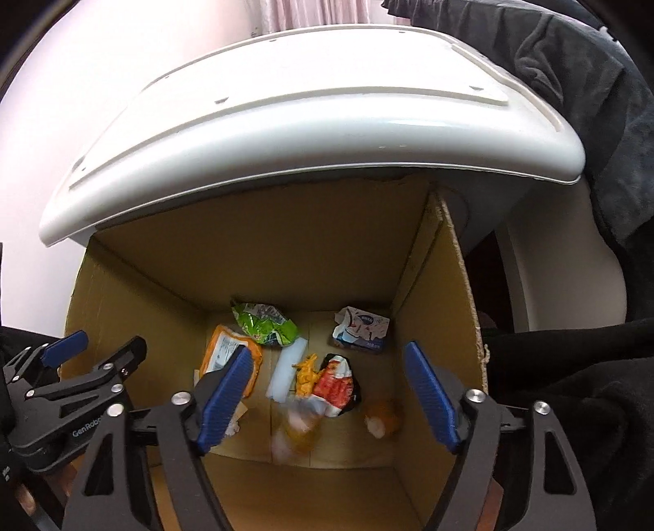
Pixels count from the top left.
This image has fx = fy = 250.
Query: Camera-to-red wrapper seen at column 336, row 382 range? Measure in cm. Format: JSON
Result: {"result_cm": 33.7}
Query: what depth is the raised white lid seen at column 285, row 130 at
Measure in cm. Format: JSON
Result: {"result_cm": 11.8}
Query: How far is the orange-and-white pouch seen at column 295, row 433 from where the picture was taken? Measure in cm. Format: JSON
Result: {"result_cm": 35.9}
